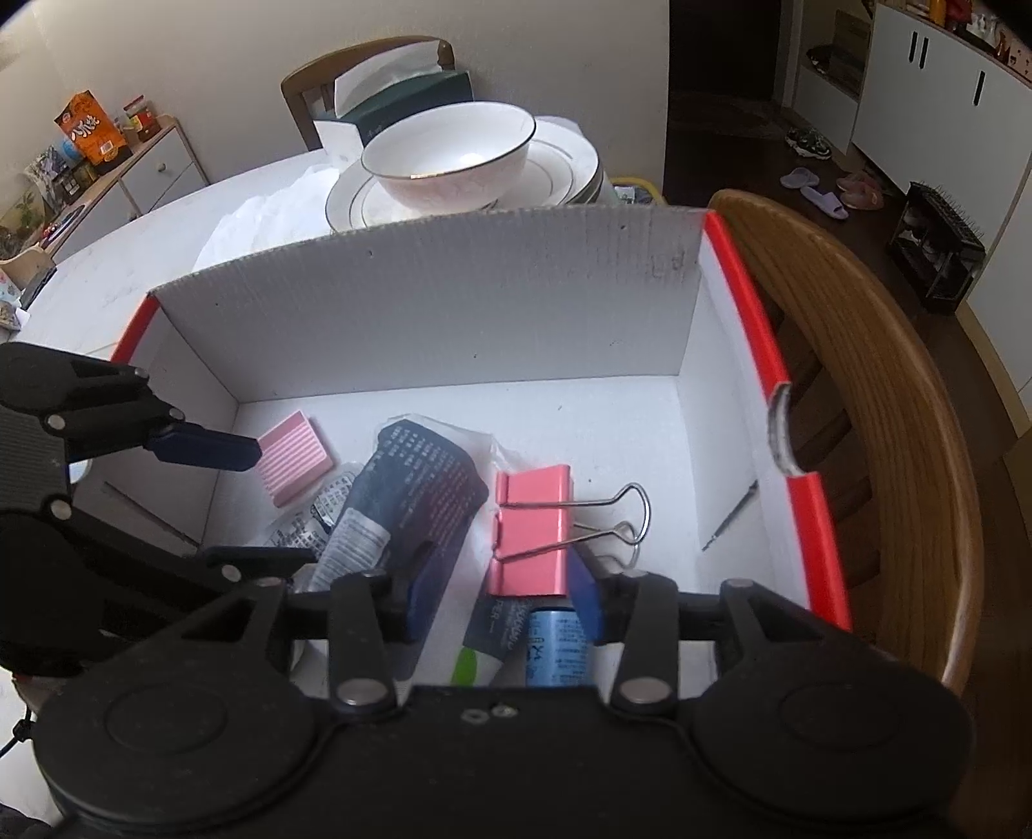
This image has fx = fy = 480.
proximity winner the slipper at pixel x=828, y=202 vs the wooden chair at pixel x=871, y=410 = The wooden chair
